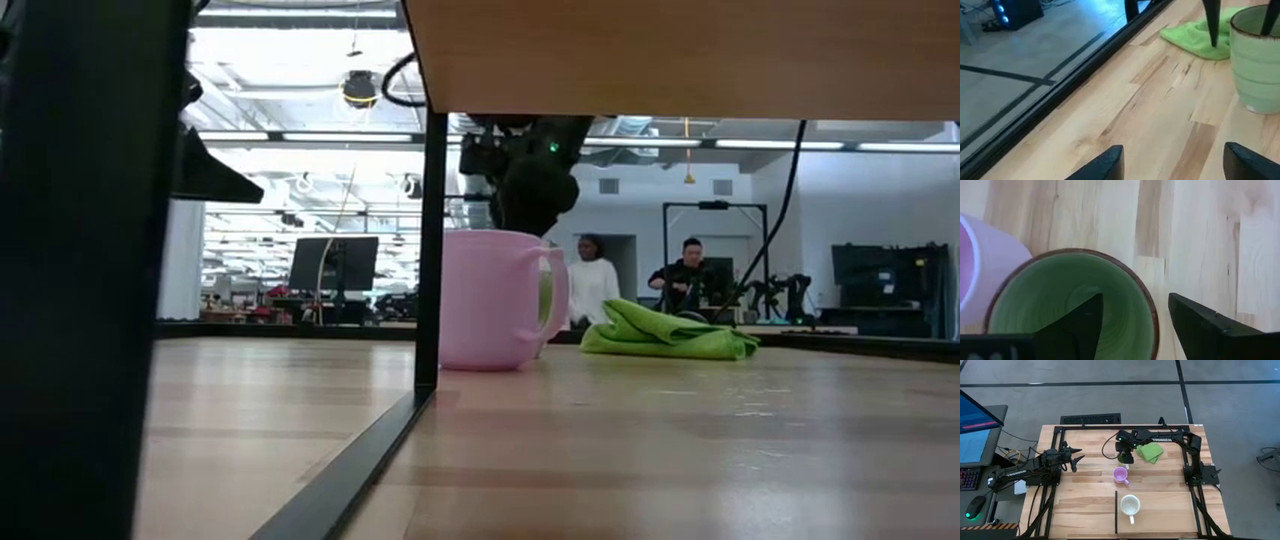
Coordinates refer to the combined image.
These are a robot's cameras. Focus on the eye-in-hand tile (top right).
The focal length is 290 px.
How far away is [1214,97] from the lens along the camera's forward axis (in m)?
0.37

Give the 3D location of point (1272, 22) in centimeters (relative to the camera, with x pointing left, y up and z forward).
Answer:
(-15.3, 6.8, 28.2)

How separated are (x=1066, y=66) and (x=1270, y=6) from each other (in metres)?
2.22

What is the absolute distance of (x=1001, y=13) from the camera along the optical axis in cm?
333.0

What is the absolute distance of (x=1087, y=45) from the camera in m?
2.71

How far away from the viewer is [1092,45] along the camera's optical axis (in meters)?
2.67

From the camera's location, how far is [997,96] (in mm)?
2237

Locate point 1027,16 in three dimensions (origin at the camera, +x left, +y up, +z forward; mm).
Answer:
(1046, 837, 3473)

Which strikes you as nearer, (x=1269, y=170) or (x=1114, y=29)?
(x=1269, y=170)

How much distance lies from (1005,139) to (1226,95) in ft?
0.94

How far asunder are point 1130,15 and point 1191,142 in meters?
0.47

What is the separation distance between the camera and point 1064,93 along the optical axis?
1.431 feet

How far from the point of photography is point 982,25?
359.9 centimetres

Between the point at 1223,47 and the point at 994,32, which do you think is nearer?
the point at 1223,47

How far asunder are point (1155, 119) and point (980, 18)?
12.572ft

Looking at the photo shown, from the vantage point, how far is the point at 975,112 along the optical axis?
6.890ft

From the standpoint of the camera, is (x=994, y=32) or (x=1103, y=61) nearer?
(x=1103, y=61)

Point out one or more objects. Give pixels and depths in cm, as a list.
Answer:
- green mug [1273, 58]: 26.9 cm
